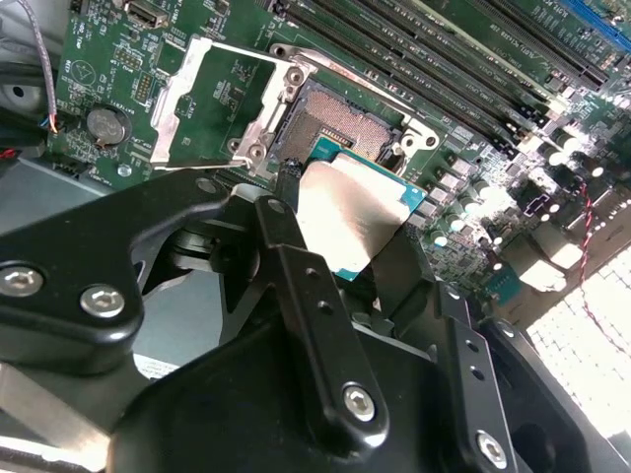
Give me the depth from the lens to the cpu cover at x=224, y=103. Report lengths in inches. The depth is 8.2 in.
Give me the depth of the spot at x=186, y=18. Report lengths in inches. The depth is 7.3 in.
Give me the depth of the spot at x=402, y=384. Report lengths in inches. The depth is 3.2 in.
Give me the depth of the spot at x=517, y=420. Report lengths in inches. The depth is 3.9 in.
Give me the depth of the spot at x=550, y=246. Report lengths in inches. The depth is 9.2 in.
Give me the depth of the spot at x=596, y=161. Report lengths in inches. The depth is 8.6 in.
